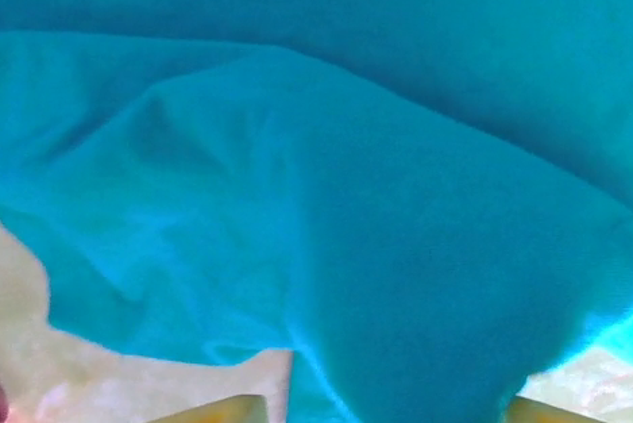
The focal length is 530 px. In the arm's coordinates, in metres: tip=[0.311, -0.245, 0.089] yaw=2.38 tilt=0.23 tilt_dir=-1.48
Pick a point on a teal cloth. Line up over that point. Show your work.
Teal cloth: at (383, 196)
Where the gripper would land: (418, 244)
Error right in the picture ≈ -0.006 m
Error up in the picture ≈ 0.023 m
Picture right, in the arm's axes = (cos(yaw), sin(yaw)) = (cos(2.38), sin(2.38)) = (-0.724, 0.690)
Picture up, in the arm's axes = (-sin(yaw), cos(yaw)) = (-0.690, -0.724)
Move = error right × picture right + error up × picture up = -0.006 × (-0.724, 0.690) + 0.023 × (-0.690, -0.724) = (-0.012, -0.021) m
Goal = tip + move = (0.311, -0.245) + (-0.012, -0.021) = (0.299, -0.266) m
Length of the move = √((-0.012)² + (-0.021)²) = 0.024 m
Lined up before the move (within 0.02 m)? 0.024 ≥ 0.02, so no
